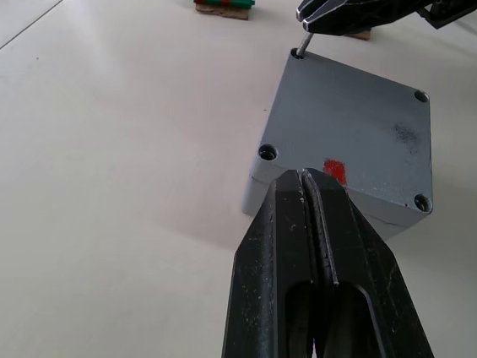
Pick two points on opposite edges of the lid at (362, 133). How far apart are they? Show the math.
Real span ≈ 7.5 cm
Edges: (273, 104), (430, 156)
Apparent span = √((430 − 273)² + (156 − 104)²) = 165 px
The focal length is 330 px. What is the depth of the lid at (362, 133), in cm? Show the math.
Depth = focal length × real span ÷ apparent span = 330 × 7.5 ÷ 165 = 15.0 cm
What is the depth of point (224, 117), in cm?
20.9
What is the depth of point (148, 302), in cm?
14.6
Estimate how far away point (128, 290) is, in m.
0.147
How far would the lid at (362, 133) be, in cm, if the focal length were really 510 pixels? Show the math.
Depth = focal length × real span ÷ apparent span = 510 × 7.5 ÷ 165 = 23.2 cm
